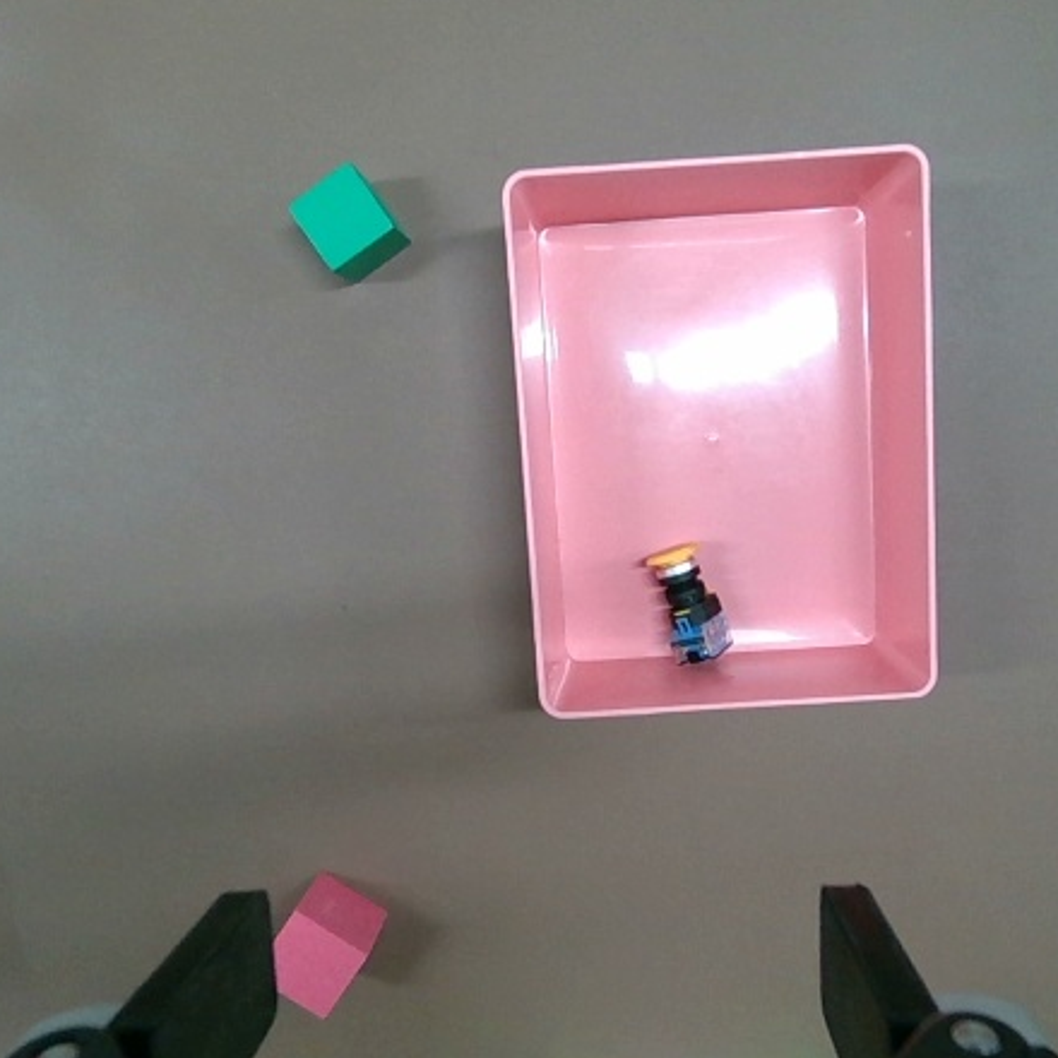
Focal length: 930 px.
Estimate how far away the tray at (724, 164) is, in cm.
55.3
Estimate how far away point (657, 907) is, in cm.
69.0
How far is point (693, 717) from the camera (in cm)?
66.8
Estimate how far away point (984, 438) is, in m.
0.634
